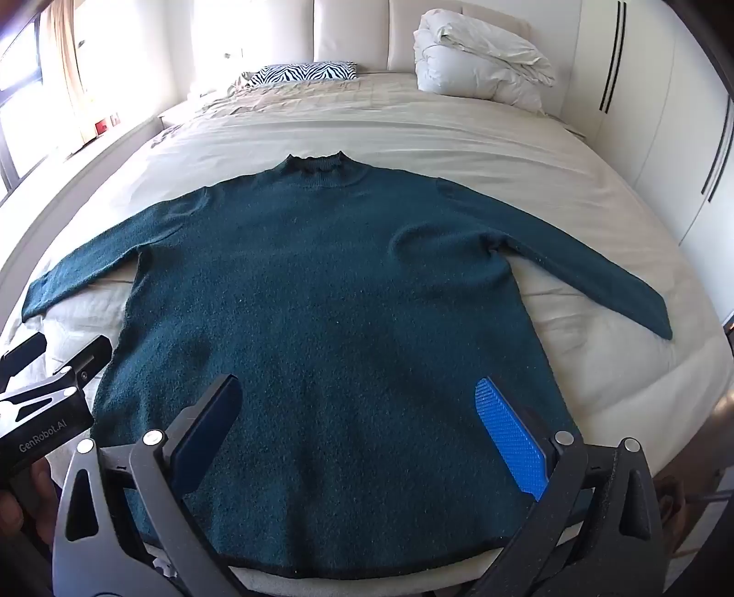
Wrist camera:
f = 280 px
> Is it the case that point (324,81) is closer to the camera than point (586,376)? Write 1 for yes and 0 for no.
0
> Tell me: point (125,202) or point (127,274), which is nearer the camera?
Between point (125,202) and point (127,274), the one more in the foreground is point (127,274).
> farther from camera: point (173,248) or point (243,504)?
Between point (173,248) and point (243,504), the one lying at greater depth is point (173,248).
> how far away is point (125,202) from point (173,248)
Taking depth into account, point (173,248) and point (125,202) are 284 millimeters apart.
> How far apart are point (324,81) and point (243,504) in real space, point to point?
As the crow flies, point (324,81) to point (243,504) is 1632 millimeters.
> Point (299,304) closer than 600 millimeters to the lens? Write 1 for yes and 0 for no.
1
